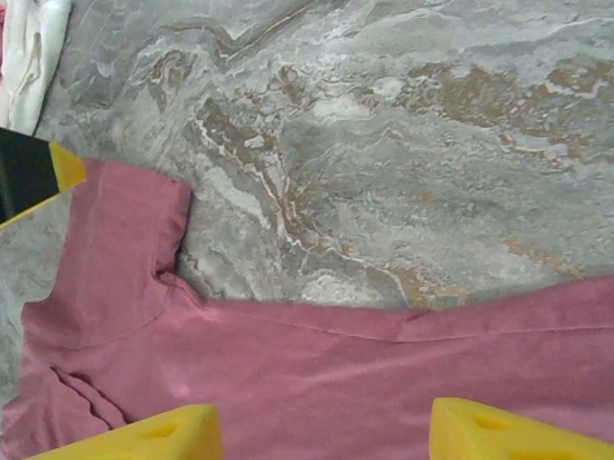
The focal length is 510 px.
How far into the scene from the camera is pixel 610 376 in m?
0.181

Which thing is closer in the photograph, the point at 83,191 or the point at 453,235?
the point at 453,235

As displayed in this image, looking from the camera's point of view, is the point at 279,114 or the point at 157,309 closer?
the point at 279,114

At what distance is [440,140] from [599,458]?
0.191 metres

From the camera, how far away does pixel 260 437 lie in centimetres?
27.0

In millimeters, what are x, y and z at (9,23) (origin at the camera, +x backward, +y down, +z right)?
(-529, -214, -308)

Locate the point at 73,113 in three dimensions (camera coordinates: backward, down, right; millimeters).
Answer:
(-464, -107, -213)

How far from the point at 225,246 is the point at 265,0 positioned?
16.5 centimetres

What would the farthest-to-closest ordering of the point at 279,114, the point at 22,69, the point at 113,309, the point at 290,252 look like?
the point at 22,69
the point at 113,309
the point at 279,114
the point at 290,252

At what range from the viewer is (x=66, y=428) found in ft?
1.211

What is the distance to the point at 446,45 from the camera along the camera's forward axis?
248 mm

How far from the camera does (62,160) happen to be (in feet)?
1.192

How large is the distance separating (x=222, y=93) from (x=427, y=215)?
0.579 feet

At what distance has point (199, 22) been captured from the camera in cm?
37.4

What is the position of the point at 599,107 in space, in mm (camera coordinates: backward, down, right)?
(-201, -50, 119)

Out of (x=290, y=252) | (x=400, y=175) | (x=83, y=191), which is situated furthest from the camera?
(x=83, y=191)

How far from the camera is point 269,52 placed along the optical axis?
12.72 inches

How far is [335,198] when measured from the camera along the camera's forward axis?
271 mm

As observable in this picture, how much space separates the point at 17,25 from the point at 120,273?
33.0 centimetres

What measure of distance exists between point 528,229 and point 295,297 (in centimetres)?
12.5

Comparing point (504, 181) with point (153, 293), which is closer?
point (504, 181)

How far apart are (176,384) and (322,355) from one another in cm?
11.1

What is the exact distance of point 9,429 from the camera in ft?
1.329
